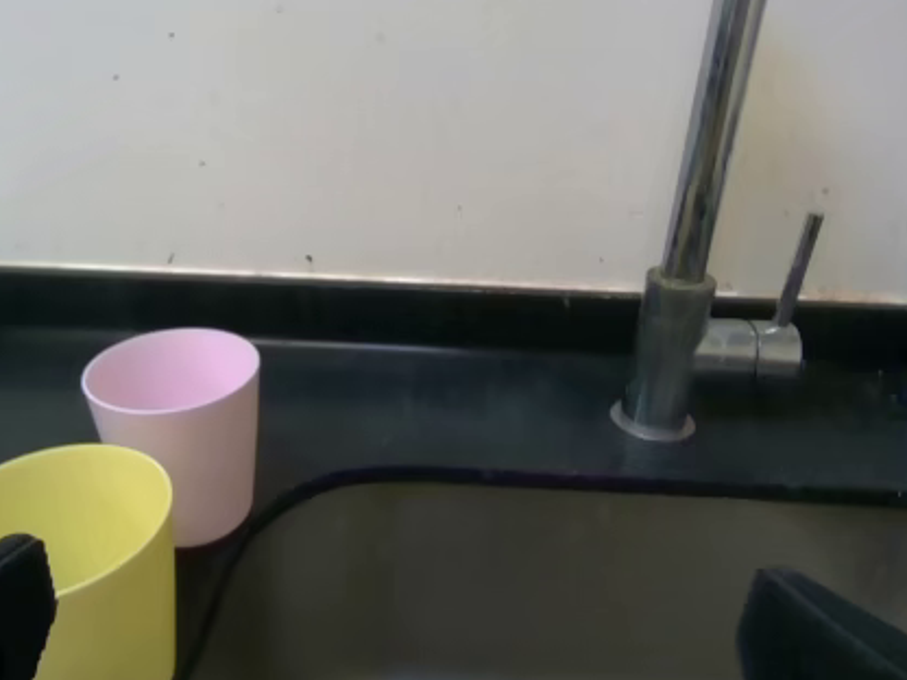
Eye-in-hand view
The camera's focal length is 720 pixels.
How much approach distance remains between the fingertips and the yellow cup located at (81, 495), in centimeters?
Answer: ~13.6 cm
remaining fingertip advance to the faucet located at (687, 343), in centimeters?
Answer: ~28.0 cm
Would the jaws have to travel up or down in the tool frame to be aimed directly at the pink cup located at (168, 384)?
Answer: Down
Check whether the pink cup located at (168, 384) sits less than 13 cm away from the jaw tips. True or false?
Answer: False
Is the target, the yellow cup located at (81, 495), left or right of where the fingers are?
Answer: Left
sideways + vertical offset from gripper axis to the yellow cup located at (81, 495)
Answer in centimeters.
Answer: 12.1 cm to the left and 10.2 cm down
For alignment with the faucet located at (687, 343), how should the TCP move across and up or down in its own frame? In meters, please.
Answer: 0.156 m to the right and 0.112 m down
